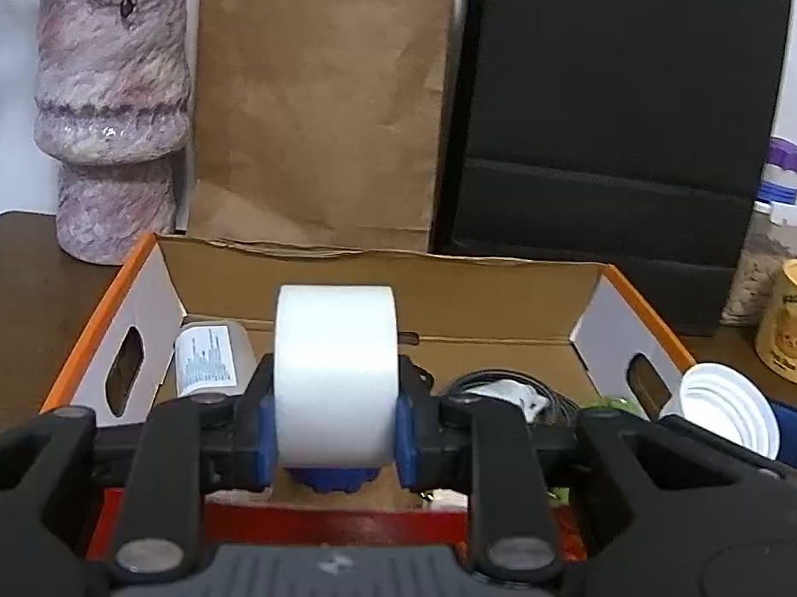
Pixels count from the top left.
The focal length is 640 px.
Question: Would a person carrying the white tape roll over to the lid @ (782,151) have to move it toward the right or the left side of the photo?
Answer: Right

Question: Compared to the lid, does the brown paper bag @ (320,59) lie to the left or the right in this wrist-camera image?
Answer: Left

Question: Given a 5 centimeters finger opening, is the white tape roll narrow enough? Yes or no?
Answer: Yes

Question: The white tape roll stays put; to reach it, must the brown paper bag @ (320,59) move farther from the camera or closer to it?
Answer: Closer

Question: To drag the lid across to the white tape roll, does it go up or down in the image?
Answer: Down

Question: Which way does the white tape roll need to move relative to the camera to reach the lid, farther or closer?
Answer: Farther

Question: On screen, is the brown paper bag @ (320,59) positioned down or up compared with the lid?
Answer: Up

